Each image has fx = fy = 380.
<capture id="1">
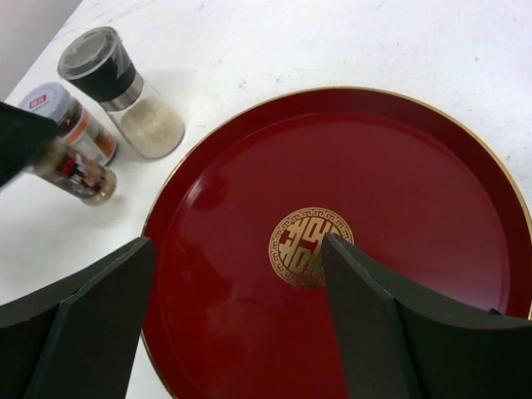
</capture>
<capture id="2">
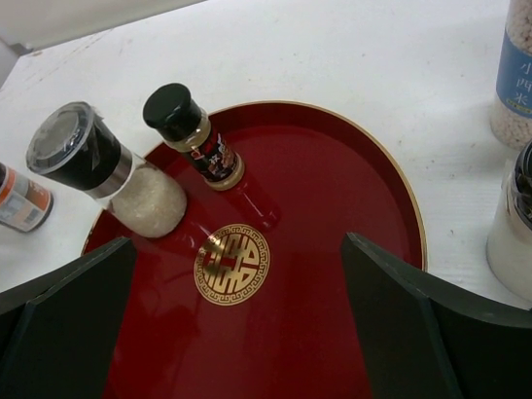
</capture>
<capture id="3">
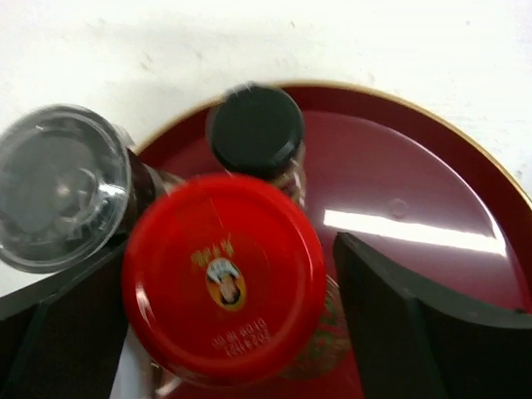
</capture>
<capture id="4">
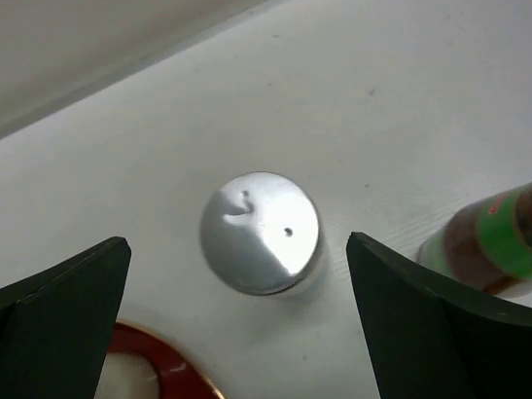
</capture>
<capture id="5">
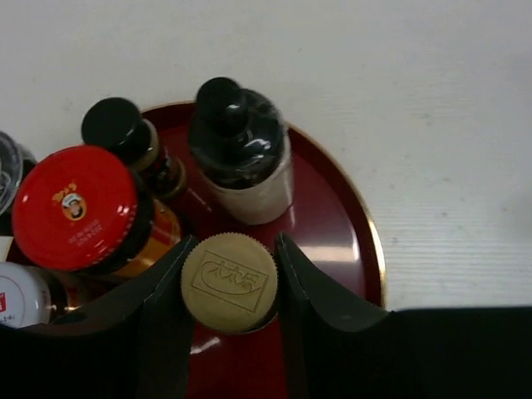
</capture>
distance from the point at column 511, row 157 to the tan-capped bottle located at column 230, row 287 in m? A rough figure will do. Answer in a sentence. The real-world distance between the point at column 511, row 157 and the tan-capped bottle located at column 230, row 287 is approximately 0.30 m.
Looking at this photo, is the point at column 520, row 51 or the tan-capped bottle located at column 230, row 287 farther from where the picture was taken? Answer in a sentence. When the point at column 520, row 51 and the tan-capped bottle located at column 230, row 287 are compared by camera distance, the farther is the point at column 520, row 51.
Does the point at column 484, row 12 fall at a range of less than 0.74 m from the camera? Yes.
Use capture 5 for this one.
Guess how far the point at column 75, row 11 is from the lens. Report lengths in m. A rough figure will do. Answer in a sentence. The distance between the camera and the point at column 75, row 11 comes out to 0.41 m.
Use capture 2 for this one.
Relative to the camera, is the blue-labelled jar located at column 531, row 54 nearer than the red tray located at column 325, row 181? Yes.
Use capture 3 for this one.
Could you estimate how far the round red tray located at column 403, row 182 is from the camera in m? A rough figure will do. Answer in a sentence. The camera is separated from the round red tray located at column 403, row 182 by 0.25 m.
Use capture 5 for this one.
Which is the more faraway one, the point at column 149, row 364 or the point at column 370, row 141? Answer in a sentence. Of the point at column 149, row 364 and the point at column 370, row 141, the more distant from the viewpoint is the point at column 370, row 141.
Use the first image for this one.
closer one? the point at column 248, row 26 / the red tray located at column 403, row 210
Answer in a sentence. Between the point at column 248, row 26 and the red tray located at column 403, row 210, the one more in the foreground is the red tray located at column 403, row 210.
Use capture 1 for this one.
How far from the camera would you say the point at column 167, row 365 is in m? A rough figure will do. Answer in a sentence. The depth of the point at column 167, row 365 is 0.29 m.
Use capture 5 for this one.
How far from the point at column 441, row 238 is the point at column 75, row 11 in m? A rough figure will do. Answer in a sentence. Going straight from the point at column 75, row 11 to the point at column 441, row 238 covers 0.44 m.
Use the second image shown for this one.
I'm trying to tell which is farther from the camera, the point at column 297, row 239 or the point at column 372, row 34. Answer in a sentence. For the point at column 297, row 239 versus the point at column 372, row 34, the deeper object is the point at column 372, row 34.
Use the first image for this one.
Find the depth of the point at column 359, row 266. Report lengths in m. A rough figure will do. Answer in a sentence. From the lens, the point at column 359, row 266 is about 0.11 m away.
